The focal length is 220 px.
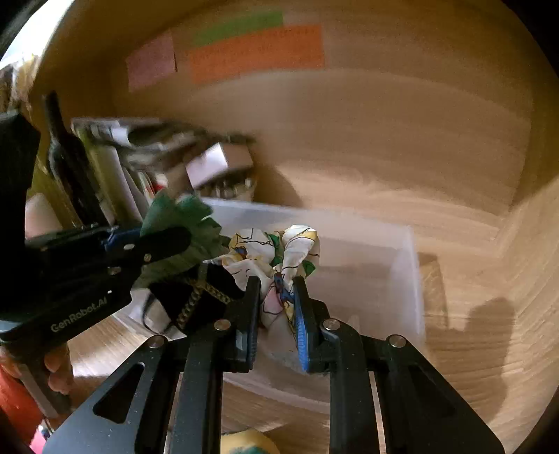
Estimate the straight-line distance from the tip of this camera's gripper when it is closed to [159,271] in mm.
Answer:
87

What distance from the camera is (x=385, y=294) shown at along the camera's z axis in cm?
20.3

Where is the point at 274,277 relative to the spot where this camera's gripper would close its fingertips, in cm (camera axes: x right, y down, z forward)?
(-0.2, -1.2, -0.7)

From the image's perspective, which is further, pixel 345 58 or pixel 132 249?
pixel 345 58

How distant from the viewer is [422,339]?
95mm

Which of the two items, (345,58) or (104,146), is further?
(104,146)

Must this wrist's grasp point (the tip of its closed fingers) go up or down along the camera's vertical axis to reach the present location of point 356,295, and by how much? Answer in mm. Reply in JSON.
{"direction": "down", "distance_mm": 27}

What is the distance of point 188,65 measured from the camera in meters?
0.242

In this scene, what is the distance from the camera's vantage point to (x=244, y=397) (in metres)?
0.140

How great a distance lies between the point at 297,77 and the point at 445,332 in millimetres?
338

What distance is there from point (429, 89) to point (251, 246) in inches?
10.53

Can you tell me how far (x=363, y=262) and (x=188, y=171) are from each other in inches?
10.15

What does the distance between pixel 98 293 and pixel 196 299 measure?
0.091m

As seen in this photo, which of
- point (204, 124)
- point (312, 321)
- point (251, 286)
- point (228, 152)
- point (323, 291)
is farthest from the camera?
point (204, 124)

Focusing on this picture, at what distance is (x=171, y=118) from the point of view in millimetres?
316

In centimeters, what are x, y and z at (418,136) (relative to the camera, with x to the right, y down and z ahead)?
(17.8, -12.4, 20.7)

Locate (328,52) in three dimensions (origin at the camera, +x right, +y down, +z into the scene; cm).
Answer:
(6.2, -21.8, 18.4)

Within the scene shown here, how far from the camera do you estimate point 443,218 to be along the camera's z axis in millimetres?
254

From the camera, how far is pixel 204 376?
0.050 metres

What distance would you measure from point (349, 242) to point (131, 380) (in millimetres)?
201

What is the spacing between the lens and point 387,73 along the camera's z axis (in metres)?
0.174

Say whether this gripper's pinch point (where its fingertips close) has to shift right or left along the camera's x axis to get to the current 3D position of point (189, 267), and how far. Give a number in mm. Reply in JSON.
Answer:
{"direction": "left", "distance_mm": 68}

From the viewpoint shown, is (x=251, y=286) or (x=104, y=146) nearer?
(x=251, y=286)

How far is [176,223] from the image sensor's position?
0.135m

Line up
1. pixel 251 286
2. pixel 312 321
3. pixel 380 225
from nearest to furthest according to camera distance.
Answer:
pixel 312 321
pixel 251 286
pixel 380 225

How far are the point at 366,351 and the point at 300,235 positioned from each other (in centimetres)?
9.2

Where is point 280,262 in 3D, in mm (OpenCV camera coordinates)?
(3, 17, 140)
